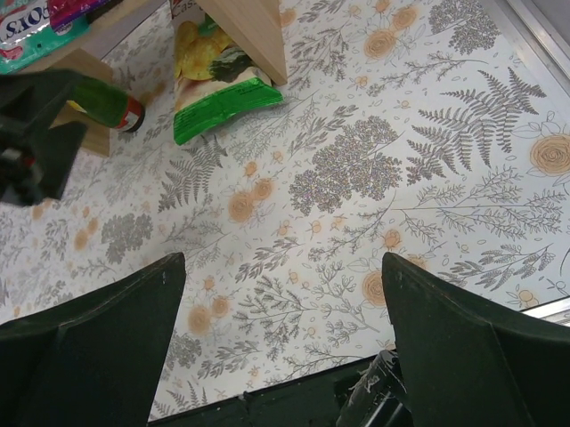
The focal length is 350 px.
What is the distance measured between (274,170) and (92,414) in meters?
0.414

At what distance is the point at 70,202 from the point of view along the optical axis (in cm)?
69.3

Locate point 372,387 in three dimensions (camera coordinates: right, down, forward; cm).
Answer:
(6.3, 12.2, 25.0)

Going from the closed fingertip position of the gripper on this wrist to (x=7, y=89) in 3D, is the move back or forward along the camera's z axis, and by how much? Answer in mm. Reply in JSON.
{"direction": "forward", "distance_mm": 94}

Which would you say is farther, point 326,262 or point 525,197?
point 326,262

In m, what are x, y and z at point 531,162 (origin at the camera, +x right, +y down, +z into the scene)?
(0.241, -0.054, 0.339)

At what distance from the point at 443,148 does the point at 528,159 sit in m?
0.080

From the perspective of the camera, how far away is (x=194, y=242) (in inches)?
20.56

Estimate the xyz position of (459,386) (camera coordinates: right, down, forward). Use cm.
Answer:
(4.2, 4.1, 8.3)

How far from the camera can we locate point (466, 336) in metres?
0.079

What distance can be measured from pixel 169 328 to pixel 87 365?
0.180ft

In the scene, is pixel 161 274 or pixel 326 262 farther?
pixel 326 262

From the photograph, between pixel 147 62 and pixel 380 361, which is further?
pixel 147 62

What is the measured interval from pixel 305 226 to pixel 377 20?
0.280 metres

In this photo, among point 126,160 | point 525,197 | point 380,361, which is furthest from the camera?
point 126,160

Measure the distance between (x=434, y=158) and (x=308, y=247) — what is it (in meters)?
0.177

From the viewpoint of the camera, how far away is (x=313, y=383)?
402 millimetres

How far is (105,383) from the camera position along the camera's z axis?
0.085 meters

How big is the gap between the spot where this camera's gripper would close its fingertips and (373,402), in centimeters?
15.9

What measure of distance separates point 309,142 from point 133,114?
34.1 cm

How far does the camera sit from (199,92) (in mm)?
472

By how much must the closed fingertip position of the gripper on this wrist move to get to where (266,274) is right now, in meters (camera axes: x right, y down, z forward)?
(-0.023, 0.055, 0.306)

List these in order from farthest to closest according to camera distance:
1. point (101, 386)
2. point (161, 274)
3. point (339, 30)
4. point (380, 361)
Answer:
point (339, 30), point (380, 361), point (161, 274), point (101, 386)

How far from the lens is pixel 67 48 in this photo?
383mm

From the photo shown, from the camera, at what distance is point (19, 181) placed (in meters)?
0.266

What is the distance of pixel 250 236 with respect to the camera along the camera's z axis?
477 mm

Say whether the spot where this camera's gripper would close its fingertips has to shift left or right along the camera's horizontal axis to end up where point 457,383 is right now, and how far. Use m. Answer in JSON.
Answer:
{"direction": "right", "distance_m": 0.043}
